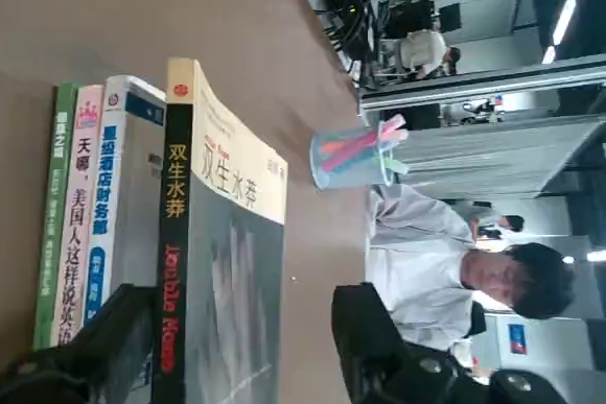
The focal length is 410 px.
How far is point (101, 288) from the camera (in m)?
0.170
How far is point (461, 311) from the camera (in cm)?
124.7
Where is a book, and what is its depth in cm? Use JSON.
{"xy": [66, 92], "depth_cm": 20.0}
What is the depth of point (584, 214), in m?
5.655
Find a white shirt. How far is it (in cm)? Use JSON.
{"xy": [423, 49], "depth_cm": 477.8}
